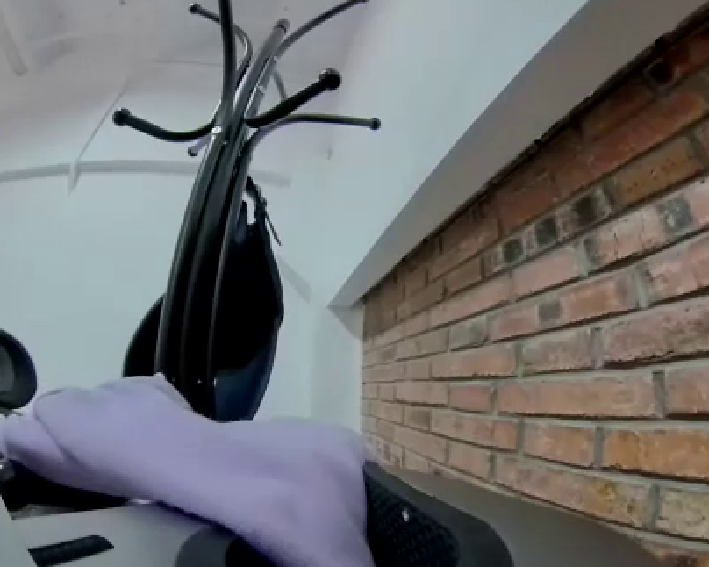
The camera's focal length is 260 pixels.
- nearer of the point at x=158, y=227 and the point at x=427, y=276: the point at x=427, y=276
- the point at x=329, y=223 observed depth: 120cm
- the point at x=162, y=223 z-depth: 110cm
- viewer distance to the point at x=360, y=120: 40cm
- range delta the point at x=137, y=144 minus the point at x=357, y=357: 18cm
